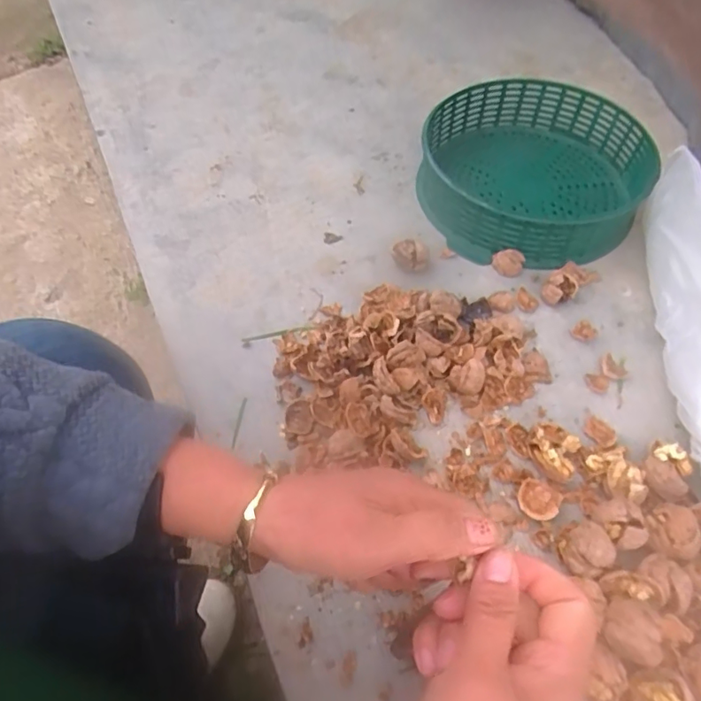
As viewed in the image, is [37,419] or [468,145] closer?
[37,419]

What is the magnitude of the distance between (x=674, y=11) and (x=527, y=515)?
2.243ft

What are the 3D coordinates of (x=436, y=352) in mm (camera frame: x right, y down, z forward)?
(74, 2, 466)

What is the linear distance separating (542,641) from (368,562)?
82 mm

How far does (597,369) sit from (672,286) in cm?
9.2

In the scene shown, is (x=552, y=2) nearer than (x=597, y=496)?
No

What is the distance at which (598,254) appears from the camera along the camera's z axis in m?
0.552

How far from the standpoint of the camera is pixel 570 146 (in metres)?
0.647

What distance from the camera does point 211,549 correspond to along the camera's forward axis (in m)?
0.629

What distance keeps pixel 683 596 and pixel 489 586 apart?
7.99 inches

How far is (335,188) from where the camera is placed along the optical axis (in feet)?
2.031

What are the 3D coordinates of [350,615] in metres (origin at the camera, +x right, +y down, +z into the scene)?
(0.000, 0.183, 0.372)

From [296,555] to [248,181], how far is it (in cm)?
47.7

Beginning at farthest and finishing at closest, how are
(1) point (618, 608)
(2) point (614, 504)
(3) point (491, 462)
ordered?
(3) point (491, 462) > (2) point (614, 504) > (1) point (618, 608)

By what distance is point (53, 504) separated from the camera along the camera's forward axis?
0.254 m

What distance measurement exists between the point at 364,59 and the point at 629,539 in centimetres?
70.4

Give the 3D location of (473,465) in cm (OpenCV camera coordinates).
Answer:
(9.7, 9.1, 42.8)

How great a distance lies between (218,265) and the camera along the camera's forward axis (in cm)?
54.9

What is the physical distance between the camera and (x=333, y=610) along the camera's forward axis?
374 millimetres

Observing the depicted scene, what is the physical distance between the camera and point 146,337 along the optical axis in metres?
0.797

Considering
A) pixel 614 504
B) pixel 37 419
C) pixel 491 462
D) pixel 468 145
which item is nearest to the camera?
pixel 37 419

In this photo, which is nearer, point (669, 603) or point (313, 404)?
point (669, 603)

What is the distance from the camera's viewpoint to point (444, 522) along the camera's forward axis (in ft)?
0.818
